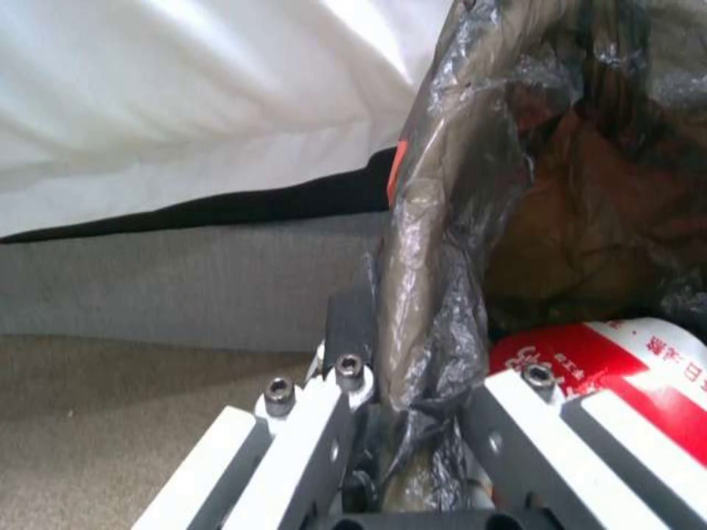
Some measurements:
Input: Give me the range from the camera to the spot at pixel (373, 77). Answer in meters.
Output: About 0.292 metres.
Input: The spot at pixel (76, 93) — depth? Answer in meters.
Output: 0.232 metres or so.
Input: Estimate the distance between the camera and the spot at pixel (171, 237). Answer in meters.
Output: It's 0.410 metres away.
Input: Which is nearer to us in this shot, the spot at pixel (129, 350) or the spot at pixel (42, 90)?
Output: The spot at pixel (42, 90).
